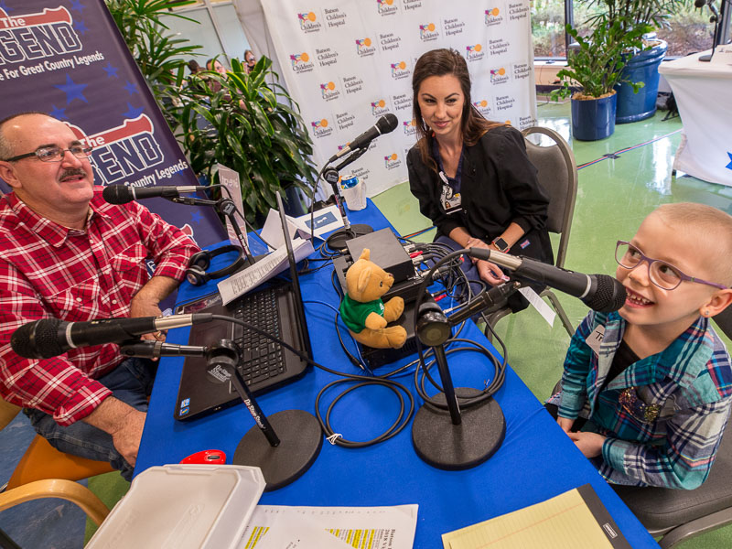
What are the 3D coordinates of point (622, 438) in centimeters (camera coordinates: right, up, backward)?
(62, -39, -91)

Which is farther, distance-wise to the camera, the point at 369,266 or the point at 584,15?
the point at 584,15

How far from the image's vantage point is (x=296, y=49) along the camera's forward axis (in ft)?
10.1

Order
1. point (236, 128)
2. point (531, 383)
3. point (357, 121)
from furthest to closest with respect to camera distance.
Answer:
point (357, 121) > point (236, 128) > point (531, 383)

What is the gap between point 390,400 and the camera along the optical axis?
2.81 feet

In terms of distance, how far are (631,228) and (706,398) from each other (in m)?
2.14

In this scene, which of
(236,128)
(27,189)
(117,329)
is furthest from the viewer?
(236,128)

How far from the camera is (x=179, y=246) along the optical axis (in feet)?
5.49

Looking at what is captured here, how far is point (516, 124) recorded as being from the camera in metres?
4.07

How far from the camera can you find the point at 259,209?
8.52 feet

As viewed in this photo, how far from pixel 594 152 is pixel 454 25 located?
5.82ft

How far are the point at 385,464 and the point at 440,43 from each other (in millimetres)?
3821

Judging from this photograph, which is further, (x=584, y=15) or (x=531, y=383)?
(x=584, y=15)

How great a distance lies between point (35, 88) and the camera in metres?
1.99

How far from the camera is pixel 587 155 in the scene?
11.8 feet

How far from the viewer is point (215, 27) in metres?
5.50

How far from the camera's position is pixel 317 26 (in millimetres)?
3104

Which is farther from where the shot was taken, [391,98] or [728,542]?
[391,98]

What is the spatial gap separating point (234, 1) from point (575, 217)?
3241 mm

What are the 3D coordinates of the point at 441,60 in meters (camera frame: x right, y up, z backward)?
(0.30, 0.85, -1.51)

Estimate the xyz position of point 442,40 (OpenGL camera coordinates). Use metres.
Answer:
(0.71, 2.16, -3.51)

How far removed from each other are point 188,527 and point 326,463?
10.1 inches

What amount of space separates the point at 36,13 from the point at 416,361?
2.56 meters
